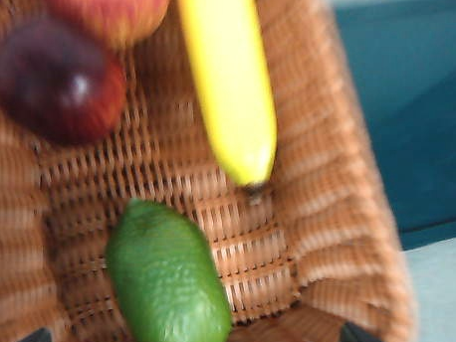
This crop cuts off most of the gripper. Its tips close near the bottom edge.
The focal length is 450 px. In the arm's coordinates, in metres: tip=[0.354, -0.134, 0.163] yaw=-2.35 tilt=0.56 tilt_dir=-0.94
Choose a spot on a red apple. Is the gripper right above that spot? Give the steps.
Red apple: pixel (111, 10)
Where the gripper would land: (183, 331)
Error right in the image ≈ -0.034 m
Error up in the image ≈ 0.150 m
Image right, in the arm's axes = (cos(yaw), sin(yaw)) = (cos(-2.35), sin(-2.35)) = (-0.703, -0.711)
Image up, in the arm's axes = (-sin(yaw), cos(yaw)) = (0.711, -0.703)
Move = error right × image right + error up × image up = -0.034 × (-0.703, -0.711) + 0.150 × (0.711, -0.703) = (0.131, -0.081) m
Target = tip + move = (0.354, -0.134) + (0.131, -0.081) = (0.485, -0.215) m
Distance to move = √(0.131² + (-0.081)²) = 0.154 m
Lined up (within 0.02 m)? 0.154 ≥ 0.02, so no
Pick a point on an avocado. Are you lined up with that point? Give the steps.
Avocado: pixel (167, 284)
Where the gripper would land: (183, 331)
Error right in the image ≈ -0.008 m
Error up in the image ≈ 0.021 m
Image right, in the arm's axes = (cos(yaw), sin(yaw)) = (cos(-2.35), sin(-2.35)) = (-0.703, -0.711)
Image up, in the arm's axes = (-sin(yaw), cos(yaw)) = (0.711, -0.703)
Move = error right × image right + error up × image up = -0.008 × (-0.703, -0.711) + 0.021 × (0.711, -0.703) = (0.021, -0.009) m
Target = tip + move = (0.354, -0.134) + (0.021, -0.009) = (0.375, -0.143) m
Distance to move = √(0.021² + (-0.009)²) = 0.023 m
Lined up (within 0.02 m)? 0.023 ≥ 0.02, so no
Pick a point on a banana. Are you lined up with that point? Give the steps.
Banana: pixel (228, 85)
Where the gripper would land: (183, 331)
Error right in the image ≈ 0.024 m
Error up in the image ≈ 0.125 m
Image right, in the arm's axes = (cos(yaw), sin(yaw)) = (cos(-2.35), sin(-2.35)) = (-0.703, -0.711)
Image up, in the arm's axes = (-sin(yaw), cos(yaw)) = (0.711, -0.703)
Move = error right × image right + error up × image up = 0.024 × (-0.703, -0.711) + 0.125 × (0.711, -0.703) = (0.072, -0.105) m
Target = tip + move = (0.354, -0.134) + (0.072, -0.105) = (0.426, -0.239) m
Distance to move = √(0.072² + (-0.105)²) = 0.127 m
Lined up (within 0.02 m)? 0.127 ≥ 0.02, so no
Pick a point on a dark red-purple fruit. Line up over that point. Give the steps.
Dark red-purple fruit: pixel (58, 79)
Where the gripper would land: (183, 331)
Error right in the image ≈ -0.057 m
Error up in the image ≈ 0.112 m
Image right, in the arm's axes = (cos(yaw), sin(yaw)) = (cos(-2.35), sin(-2.35)) = (-0.703, -0.711)
Image up, in the arm's axes = (-sin(yaw), cos(yaw)) = (0.711, -0.703)
Move = error right × image right + error up × image up = -0.057 × (-0.703, -0.711) + 0.112 × (0.711, -0.703) = (0.120, -0.038) m
Target = tip + move = (0.354, -0.134) + (0.120, -0.038) = (0.474, -0.172) m
Distance to move = √(0.120² + (-0.038)²) = 0.126 m
Lined up to begin with (within 0.02 m)? 0.126 ≥ 0.02, so no
